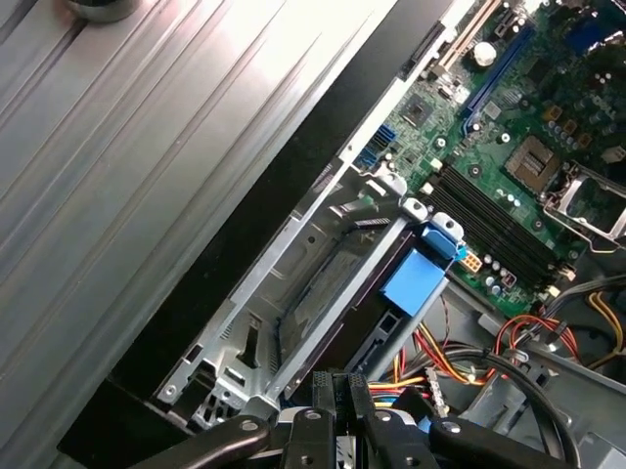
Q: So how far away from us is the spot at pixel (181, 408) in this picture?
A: 16.1 centimetres
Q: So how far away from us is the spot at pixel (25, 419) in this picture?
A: 31.5 centimetres
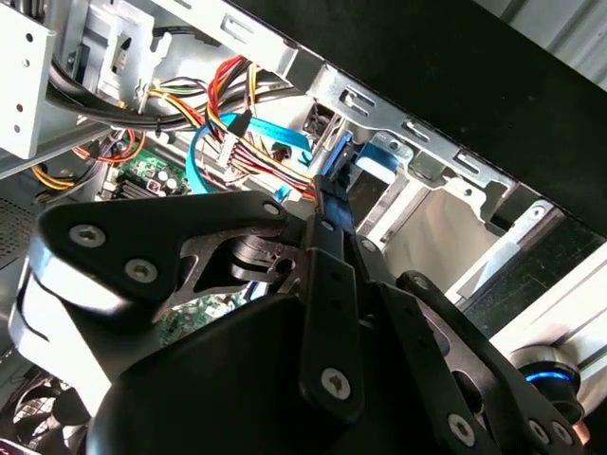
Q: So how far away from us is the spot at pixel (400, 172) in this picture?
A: 15.2 centimetres
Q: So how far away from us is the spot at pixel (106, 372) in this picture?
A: 6.5 centimetres
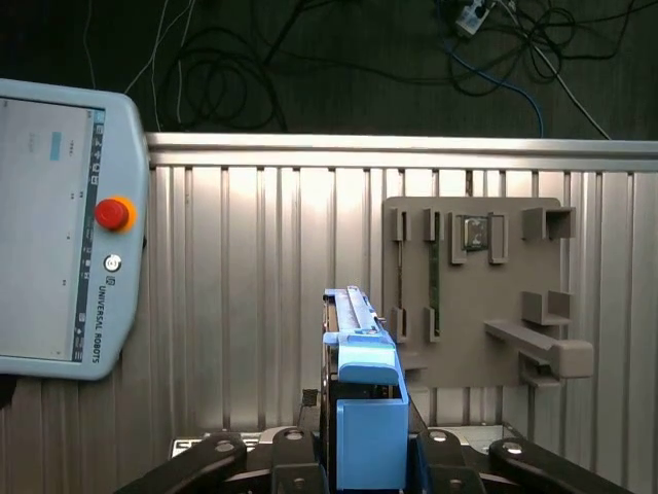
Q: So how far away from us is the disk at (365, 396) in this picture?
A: 11.9 centimetres
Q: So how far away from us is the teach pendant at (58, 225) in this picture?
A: 40.9 centimetres
